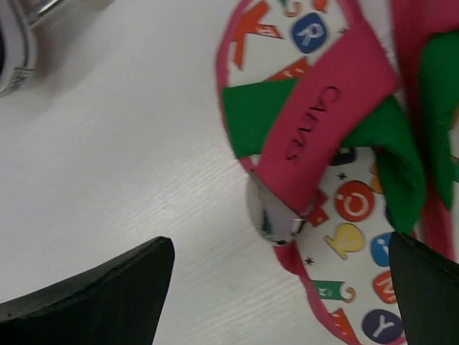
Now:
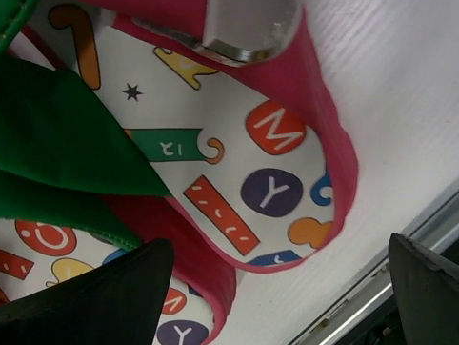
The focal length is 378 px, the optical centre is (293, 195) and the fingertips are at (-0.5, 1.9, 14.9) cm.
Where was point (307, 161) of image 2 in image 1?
out of view
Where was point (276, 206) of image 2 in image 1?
out of view
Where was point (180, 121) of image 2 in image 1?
out of view
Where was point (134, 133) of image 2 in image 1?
[456, 160]
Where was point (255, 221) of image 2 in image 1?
out of view
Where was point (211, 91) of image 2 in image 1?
out of view
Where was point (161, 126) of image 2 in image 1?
out of view
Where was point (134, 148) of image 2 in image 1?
[448, 170]
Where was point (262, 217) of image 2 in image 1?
out of view
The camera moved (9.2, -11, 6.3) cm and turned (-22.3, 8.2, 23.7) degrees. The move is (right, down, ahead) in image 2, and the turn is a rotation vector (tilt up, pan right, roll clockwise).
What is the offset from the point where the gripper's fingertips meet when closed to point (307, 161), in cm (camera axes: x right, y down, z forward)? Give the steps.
Match in image 1: out of view, so can't triangulate
Depth by eye ≈ 15.6 cm
Right of the camera = (x - centre x) * depth / focal length = (307 - 293) * 15.6 / 378 = 0.6 cm
Down from the camera = (y - centre y) * depth / focal length = (161 - 195) * 15.6 / 378 = -1.4 cm
Offset = (right, down, depth) - fingertips = (0.6, -1.4, 15.6) - (-0.5, 1.9, 14.9) = (1.1, -3.3, 0.7) cm
Between the fingers? no
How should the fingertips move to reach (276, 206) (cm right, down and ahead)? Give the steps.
Match in image 1: out of view, so can't triangulate
Depth by eye ≈ 16.5 cm
Right of the camera = (x - centre x) * depth / focal length = (276 - 293) * 16.5 / 378 = -0.7 cm
Down from the camera = (y - centre y) * depth / focal length = (206 - 195) * 16.5 / 378 = 0.5 cm
Offset = (right, down, depth) - fingertips = (-0.7, 0.5, 16.5) - (-0.5, 1.9, 14.9) = (-0.2, -1.4, 1.6) cm
Between the fingers? no
